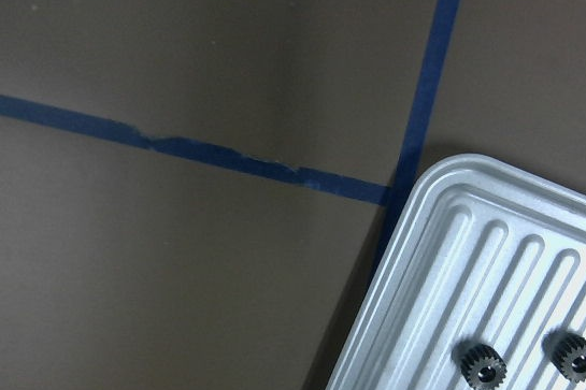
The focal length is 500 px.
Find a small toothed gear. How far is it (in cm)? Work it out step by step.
Location: (484, 369)
Edge pixels: (469, 349), (497, 387)
Size in the image = sqrt((497 - 469)^2 + (387 - 349)^2) = 47 px
Actual size: about 2.3 cm
Depth = focal length * actual size / size in the image = 500 * 2.3 / 47 = 24.5 cm
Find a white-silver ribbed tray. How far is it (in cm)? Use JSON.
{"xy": [502, 258], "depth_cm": 25.0}
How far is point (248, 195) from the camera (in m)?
0.246
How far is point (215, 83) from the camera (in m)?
0.234
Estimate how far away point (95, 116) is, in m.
0.238
